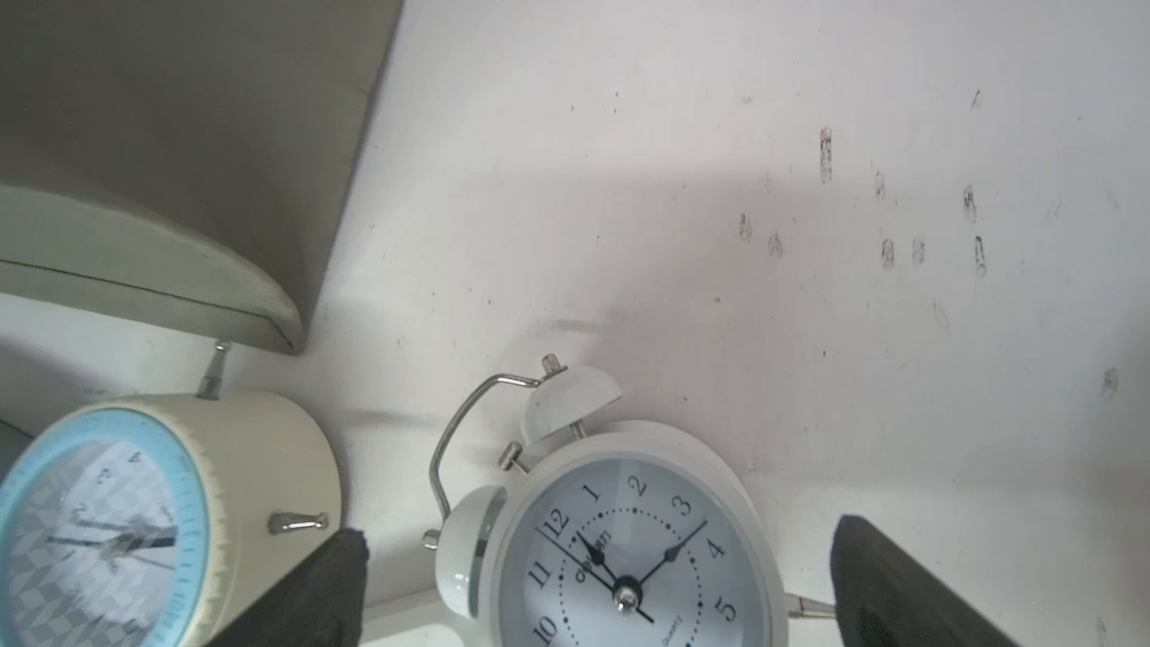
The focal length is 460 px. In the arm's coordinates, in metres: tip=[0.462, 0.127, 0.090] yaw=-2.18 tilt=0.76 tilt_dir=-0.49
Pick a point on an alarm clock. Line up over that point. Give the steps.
Alarm clock: at (162, 505)
Where the gripper would land: (572, 492)
Error right in the image ≈ -0.121 m
Error up in the image ≈ -0.001 m
Image right, in the arm's axes = (cos(yaw), sin(yaw)) = (cos(-2.18), sin(-2.18)) = (-0.572, -0.820)
Image up, in the arm's axes = (-sin(yaw), cos(yaw)) = (0.820, -0.572)
Move = error right × image right + error up × image up = -0.121 × (-0.572, -0.820) + (-0.001) × (0.820, -0.572) = (0.068, 0.100) m
New position = tip + move = (0.462, 0.127) + (0.068, 0.100) = (0.530, 0.227) m
Length of the move = √(0.068² + 0.100²) = 0.121 m
Lined up before moving (within 0.02 m)? 0.121 ≥ 0.02, so no
